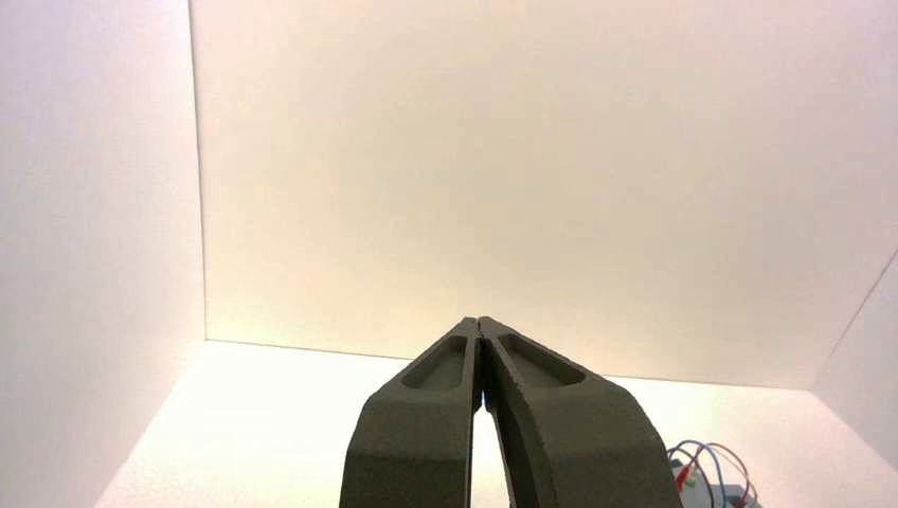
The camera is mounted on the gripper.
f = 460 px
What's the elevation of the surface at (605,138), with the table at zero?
approximately 401 millimetres
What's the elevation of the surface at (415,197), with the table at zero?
approximately 278 millimetres
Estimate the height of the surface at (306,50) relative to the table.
approximately 449 millimetres
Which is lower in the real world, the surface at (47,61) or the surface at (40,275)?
the surface at (40,275)
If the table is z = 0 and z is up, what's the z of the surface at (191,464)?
approximately 0 millimetres
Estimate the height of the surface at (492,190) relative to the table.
approximately 304 millimetres
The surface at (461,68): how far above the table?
approximately 459 millimetres
